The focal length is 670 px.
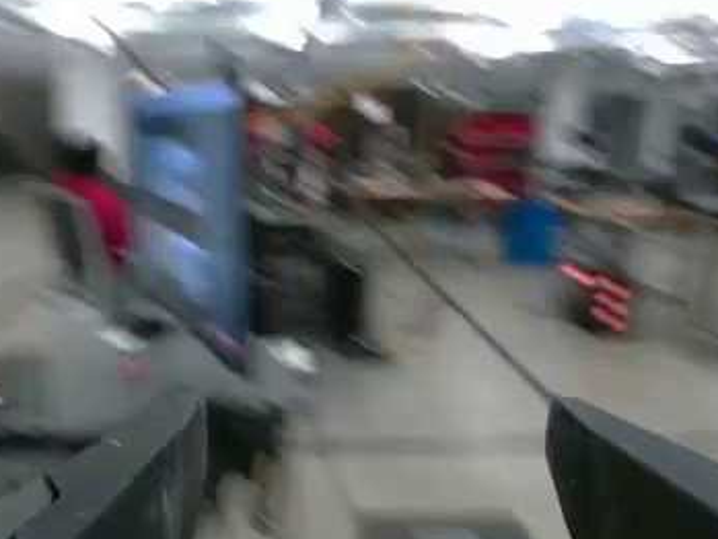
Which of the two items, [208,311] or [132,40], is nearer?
[208,311]

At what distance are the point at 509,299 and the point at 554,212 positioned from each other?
0.956 meters

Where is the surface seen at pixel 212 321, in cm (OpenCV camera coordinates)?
(-23.5, 8.4, 105.4)

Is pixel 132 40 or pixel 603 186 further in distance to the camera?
pixel 603 186

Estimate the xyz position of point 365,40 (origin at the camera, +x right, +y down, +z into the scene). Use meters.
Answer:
(0.036, -1.784, 5.321)

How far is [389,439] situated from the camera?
3.246 metres

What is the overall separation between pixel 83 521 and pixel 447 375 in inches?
161.42

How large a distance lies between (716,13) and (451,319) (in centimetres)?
303.3

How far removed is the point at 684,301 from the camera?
529.2cm

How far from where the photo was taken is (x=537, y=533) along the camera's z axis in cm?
255.9

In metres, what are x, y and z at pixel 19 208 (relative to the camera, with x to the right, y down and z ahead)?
(-3.112, -0.557, 5.934)

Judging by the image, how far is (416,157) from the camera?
5.684 m

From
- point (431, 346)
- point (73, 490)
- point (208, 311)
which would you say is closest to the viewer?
point (73, 490)

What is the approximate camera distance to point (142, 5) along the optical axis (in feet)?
16.296

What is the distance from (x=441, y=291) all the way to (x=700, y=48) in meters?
2.728

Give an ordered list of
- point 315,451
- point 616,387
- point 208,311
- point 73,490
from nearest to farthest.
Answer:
point 73,490, point 208,311, point 315,451, point 616,387

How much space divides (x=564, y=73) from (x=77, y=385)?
207.40 inches

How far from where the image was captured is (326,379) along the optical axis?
392.8 centimetres

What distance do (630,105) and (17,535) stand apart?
6.173 m

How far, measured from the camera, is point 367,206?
587.3 centimetres

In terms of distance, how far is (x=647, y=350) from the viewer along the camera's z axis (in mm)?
4704

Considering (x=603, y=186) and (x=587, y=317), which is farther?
(x=603, y=186)

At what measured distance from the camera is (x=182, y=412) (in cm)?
9.4
